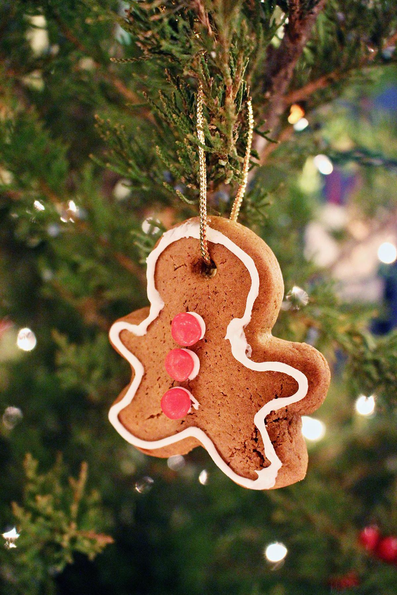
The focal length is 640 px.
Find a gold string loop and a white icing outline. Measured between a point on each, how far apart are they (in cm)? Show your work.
Gold string loop: pixel (201, 181), depth ~ 18.5 cm
White icing outline: pixel (237, 353), depth ~ 19.1 cm
Offset across the image ~ 5.2 cm
Depth offset = 19.1 - 18.5 = 0.6 cm
Straight-line distance = sqrt(offset across the image**2 + depth offset**2) = sqrt(5.2**2 + 0.6**2) = 5.2 cm
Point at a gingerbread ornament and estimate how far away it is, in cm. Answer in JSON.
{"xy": [216, 350], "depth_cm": 19.6}
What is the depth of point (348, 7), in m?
0.221
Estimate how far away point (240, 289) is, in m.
0.190
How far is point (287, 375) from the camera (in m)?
0.187
